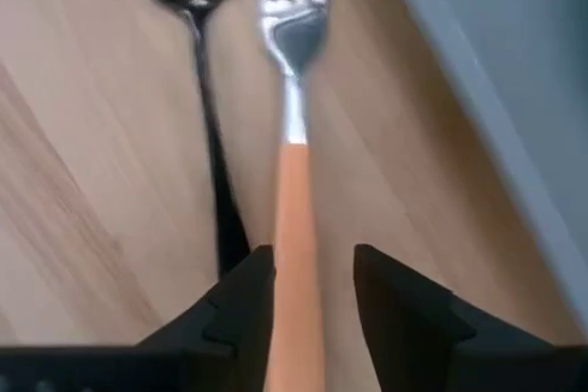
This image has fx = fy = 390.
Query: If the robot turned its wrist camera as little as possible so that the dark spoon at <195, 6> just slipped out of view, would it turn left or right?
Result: right
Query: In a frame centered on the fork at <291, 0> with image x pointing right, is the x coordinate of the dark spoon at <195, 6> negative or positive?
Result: negative
